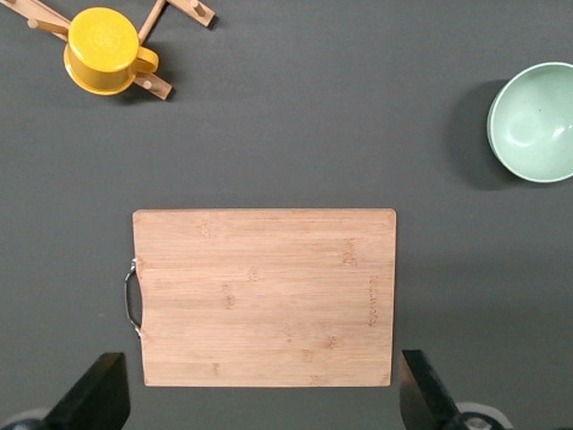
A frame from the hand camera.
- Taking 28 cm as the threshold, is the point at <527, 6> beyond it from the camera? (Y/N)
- Y
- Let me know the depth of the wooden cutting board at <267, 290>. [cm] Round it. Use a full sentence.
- Looking through the camera, the wooden cutting board at <267, 290> is about 61 cm away.
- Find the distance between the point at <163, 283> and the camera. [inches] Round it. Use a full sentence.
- The distance from the camera to the point at <163, 283> is 24 in.
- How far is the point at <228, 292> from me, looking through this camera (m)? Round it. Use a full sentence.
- In this image, the depth of the point at <228, 292> is roughly 0.61 m.
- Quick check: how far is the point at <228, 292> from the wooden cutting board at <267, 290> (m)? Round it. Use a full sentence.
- In the real scene, the point at <228, 292> and the wooden cutting board at <267, 290> are separated by 0.05 m, point to point.
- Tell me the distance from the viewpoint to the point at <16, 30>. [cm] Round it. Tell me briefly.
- The depth of the point at <16, 30> is 57 cm.
